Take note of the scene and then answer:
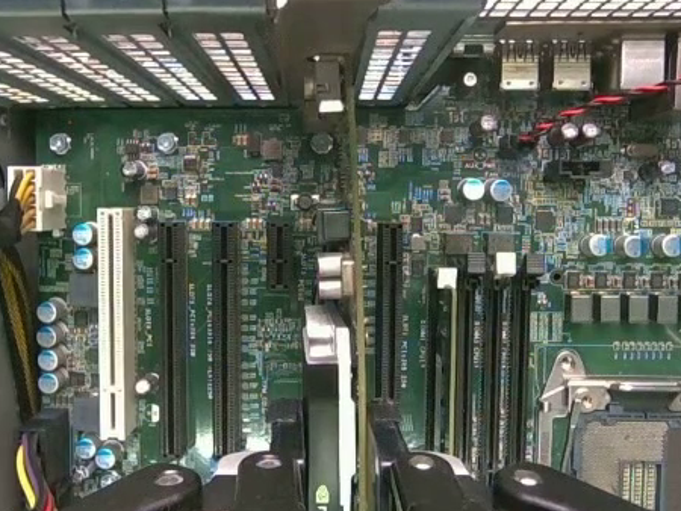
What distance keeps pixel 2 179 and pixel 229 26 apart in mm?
138

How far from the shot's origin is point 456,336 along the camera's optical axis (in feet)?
0.743

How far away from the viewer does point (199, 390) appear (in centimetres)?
22.9

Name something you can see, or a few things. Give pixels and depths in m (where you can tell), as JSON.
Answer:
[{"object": "gpu", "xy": [333, 349]}, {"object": "motherboard", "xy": [547, 168], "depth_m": 0.225}]

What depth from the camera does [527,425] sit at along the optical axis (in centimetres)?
23.2

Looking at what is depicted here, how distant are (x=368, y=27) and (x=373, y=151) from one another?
0.098m

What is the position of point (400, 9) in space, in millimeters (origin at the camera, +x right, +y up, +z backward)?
(12, 48, -116)

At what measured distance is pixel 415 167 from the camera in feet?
0.738

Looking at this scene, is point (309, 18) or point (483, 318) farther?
point (483, 318)

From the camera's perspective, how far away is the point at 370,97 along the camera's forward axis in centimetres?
20.6

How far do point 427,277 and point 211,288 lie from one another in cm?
8.2

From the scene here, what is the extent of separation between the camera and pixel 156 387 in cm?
22.7

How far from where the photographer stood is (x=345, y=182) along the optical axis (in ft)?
0.738

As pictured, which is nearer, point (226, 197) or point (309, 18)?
point (309, 18)

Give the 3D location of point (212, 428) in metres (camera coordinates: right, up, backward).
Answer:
(-0.050, -0.067, -0.230)

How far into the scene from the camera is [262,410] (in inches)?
9.07

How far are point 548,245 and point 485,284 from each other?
0.029m
